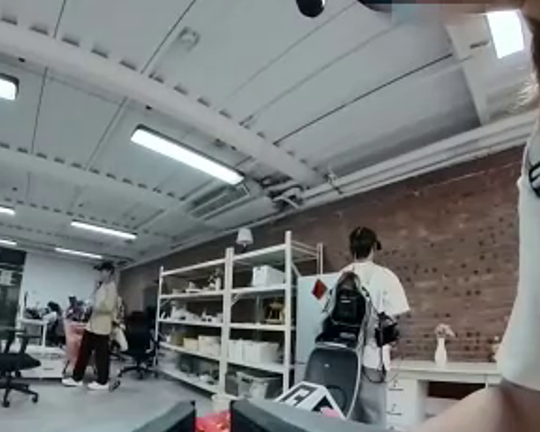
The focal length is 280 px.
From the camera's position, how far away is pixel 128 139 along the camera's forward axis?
298.5 cm

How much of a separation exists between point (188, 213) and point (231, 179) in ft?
5.781

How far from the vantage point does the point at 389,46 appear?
2.038m

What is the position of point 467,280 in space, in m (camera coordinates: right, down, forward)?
(1.845, 0.528, 2.418)

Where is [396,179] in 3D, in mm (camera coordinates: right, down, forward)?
(1351, -406, 3049)

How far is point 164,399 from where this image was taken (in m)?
3.005

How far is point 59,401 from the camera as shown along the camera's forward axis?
6.959ft

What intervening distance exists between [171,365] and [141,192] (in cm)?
301.0

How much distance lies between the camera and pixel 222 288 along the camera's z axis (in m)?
4.013

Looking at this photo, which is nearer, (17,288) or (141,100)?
(141,100)

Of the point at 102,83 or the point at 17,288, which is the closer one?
the point at 102,83

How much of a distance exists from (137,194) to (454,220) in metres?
4.073

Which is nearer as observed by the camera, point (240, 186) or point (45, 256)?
point (240, 186)

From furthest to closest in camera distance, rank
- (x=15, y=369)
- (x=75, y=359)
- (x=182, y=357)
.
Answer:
(x=182, y=357) > (x=75, y=359) > (x=15, y=369)

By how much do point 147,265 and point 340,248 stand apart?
448.6 centimetres

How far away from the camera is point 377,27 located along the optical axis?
1.894 meters

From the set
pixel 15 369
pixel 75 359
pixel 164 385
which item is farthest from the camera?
pixel 164 385

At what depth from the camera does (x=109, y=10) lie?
1.575m

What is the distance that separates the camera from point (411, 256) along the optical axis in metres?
2.851

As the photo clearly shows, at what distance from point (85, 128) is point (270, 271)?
2696mm

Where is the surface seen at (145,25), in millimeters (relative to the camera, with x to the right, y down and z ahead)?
(-813, -1399, 1754)

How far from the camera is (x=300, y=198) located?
3.620 meters

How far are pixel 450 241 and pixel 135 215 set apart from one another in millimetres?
4933
